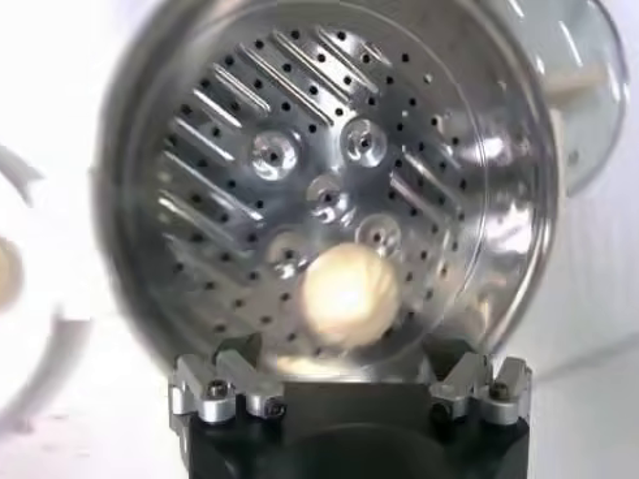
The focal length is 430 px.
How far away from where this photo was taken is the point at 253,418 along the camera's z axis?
0.145 meters

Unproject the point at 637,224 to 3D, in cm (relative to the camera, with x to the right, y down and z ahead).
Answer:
(47.0, -2.2, 62.1)

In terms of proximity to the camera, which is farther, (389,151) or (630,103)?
(630,103)

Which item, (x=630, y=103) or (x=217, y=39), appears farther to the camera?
(x=630, y=103)

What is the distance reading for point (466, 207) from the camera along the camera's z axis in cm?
34.8

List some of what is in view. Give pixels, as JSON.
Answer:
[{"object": "bun", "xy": [349, 293]}]

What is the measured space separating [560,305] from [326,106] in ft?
1.543

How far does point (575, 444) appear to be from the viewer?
1.396ft

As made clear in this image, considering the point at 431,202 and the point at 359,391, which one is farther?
the point at 431,202

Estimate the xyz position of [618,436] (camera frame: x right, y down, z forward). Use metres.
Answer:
(0.301, 0.198, 0.421)

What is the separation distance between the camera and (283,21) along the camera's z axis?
12.21 inches

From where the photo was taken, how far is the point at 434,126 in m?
0.346

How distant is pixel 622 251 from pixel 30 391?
2.527 ft

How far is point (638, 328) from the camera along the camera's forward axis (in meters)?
0.578

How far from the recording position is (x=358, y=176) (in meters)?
0.344

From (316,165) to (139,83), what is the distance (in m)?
0.135

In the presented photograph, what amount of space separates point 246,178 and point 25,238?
23.7cm

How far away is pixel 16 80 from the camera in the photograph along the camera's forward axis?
39.8 cm
